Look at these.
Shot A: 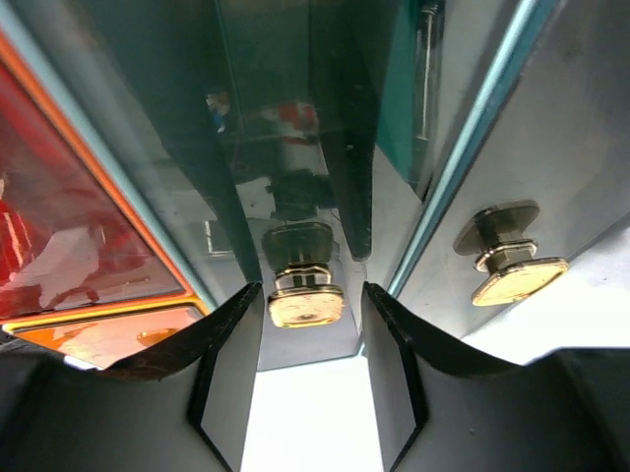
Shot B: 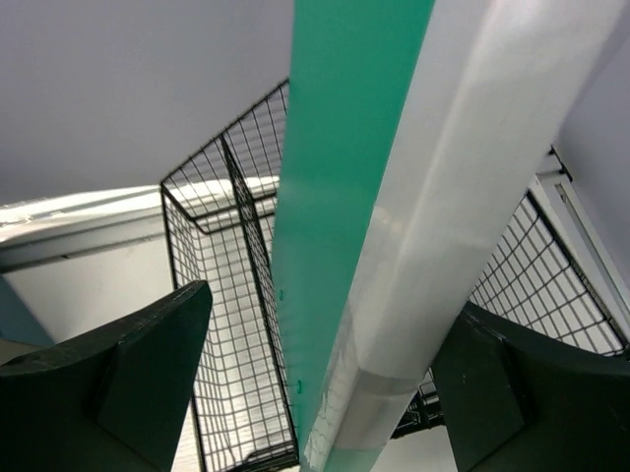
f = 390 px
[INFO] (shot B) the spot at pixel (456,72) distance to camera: 6.9cm.
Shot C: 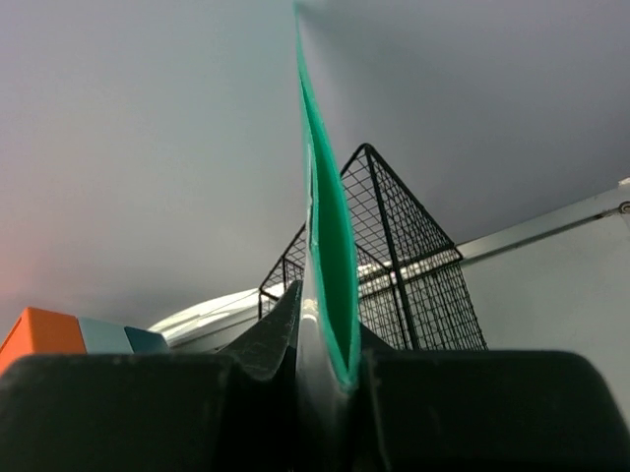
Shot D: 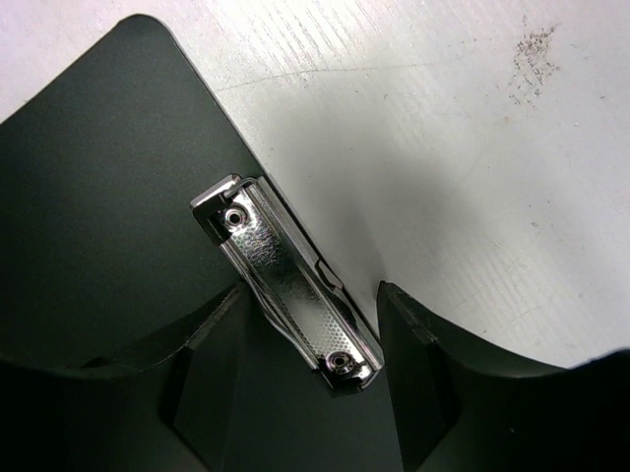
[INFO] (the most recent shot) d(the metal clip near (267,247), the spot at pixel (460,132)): 7.8cm.
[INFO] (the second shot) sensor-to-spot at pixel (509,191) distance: 7.8cm.
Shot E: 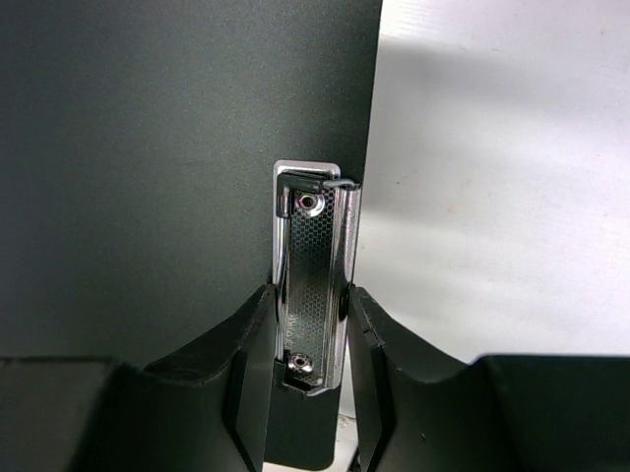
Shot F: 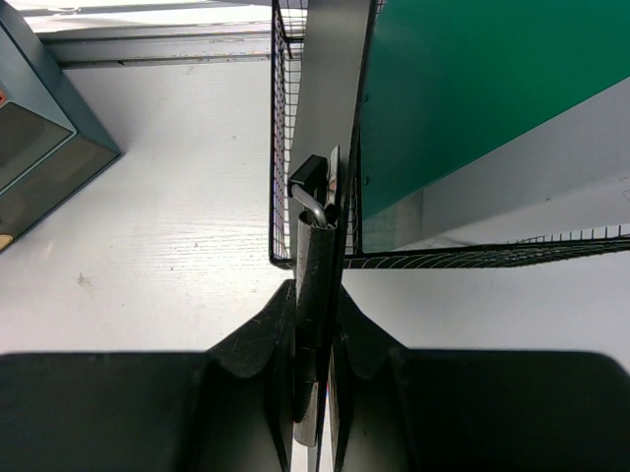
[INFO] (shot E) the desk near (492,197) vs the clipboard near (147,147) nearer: The clipboard.
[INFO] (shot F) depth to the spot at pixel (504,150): 18.8cm.
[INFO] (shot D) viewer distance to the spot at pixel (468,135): 13.2cm.
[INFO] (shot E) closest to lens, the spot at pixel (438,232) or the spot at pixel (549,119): The spot at pixel (549,119).
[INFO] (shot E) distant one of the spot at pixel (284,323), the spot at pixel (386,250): The spot at pixel (386,250).
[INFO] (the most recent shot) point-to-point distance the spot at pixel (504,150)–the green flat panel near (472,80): 5.8cm.
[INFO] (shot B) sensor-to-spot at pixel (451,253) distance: 8.7cm.
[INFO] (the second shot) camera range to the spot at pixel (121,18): 29.5cm.
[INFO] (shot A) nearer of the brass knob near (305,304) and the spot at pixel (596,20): The spot at pixel (596,20).
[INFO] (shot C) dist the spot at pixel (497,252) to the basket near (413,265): 9.7cm.
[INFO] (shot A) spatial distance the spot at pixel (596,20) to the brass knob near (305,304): 10.9cm.
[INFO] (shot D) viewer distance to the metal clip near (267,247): 14.0cm.
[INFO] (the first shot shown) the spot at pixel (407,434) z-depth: 7.6cm.
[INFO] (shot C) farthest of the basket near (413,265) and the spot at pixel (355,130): The basket near (413,265).
